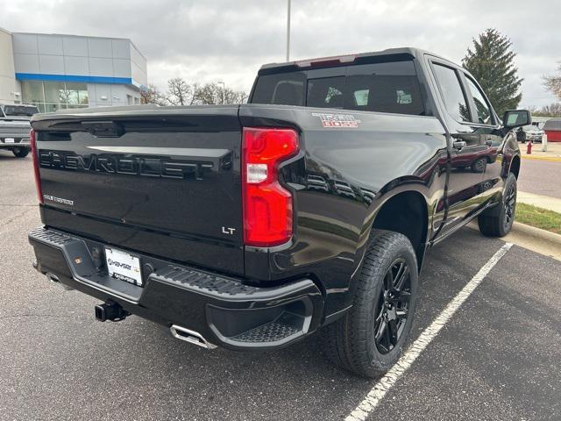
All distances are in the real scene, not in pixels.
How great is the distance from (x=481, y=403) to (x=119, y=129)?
2395 mm

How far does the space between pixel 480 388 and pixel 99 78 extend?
41800 millimetres

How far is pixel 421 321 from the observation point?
3207 mm

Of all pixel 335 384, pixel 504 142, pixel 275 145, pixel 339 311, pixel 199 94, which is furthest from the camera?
pixel 199 94

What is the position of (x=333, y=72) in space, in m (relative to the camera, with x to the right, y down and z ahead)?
(0.45, -1.16, 3.51)

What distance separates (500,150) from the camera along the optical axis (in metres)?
4.50

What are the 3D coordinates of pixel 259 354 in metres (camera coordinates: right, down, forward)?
(-0.14, 0.95, 2.75)

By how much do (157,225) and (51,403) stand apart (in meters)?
1.15

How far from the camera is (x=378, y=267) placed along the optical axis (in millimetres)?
2264

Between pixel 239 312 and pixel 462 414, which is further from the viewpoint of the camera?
pixel 462 414

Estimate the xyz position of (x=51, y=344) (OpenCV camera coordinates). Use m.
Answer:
(-1.53, 0.89, 2.79)

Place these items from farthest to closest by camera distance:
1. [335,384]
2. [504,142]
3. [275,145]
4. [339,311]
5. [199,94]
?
[199,94]
[504,142]
[335,384]
[339,311]
[275,145]

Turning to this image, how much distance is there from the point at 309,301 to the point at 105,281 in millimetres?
1158

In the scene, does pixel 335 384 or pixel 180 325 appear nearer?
pixel 180 325

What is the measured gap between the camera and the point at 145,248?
84.3 inches

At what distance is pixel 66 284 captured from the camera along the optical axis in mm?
2471

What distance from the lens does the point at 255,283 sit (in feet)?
5.86

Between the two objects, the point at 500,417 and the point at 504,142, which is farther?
the point at 504,142

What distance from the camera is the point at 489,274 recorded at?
419cm

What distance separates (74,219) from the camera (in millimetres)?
2525

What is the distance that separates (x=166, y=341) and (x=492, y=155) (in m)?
3.49

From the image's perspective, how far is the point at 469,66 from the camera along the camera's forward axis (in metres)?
45.4

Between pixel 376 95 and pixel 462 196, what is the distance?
1131 mm
